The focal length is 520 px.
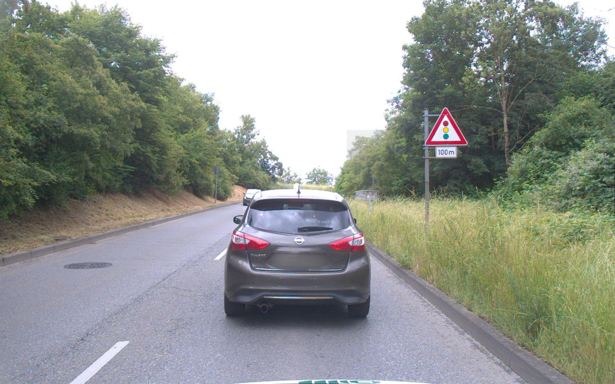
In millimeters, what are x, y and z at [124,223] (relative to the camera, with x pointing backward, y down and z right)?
(-17715, 1135, -6436)

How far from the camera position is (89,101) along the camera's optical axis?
15.0 meters

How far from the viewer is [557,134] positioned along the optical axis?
22475 millimetres

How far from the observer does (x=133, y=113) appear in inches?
667

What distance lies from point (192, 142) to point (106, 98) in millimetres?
18291

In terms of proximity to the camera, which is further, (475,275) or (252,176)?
(252,176)

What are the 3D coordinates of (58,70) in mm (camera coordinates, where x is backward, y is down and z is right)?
(-15313, -3334, -7534)

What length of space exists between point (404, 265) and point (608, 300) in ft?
18.2

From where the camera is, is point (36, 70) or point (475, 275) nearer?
point (475, 275)

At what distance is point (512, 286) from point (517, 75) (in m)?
27.5

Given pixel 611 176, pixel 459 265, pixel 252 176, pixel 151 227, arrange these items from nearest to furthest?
pixel 459 265 < pixel 611 176 < pixel 151 227 < pixel 252 176

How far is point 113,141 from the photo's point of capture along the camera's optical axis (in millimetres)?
16177

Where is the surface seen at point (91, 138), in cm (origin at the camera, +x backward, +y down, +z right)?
(-1471, -137, -630)

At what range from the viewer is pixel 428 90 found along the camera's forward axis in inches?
1180

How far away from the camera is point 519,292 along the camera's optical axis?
5.03 m

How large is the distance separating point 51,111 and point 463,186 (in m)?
22.1

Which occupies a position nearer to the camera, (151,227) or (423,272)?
(423,272)

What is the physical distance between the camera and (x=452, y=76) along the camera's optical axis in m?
29.7

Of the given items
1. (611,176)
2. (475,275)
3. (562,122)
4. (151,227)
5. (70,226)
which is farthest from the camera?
(562,122)

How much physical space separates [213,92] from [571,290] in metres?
36.5

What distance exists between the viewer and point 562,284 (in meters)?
4.92

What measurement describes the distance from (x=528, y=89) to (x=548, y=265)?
2782 cm

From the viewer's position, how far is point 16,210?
1235 centimetres
